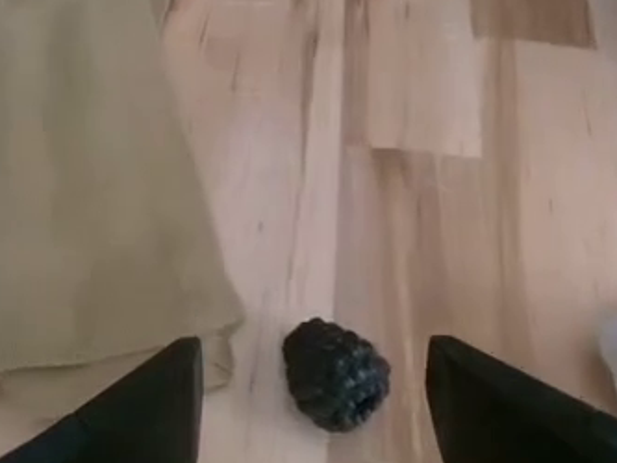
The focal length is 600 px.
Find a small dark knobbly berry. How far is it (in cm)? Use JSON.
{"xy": [336, 375], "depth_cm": 13.4}
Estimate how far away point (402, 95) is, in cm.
19.1
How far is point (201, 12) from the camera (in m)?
0.198
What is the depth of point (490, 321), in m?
0.162
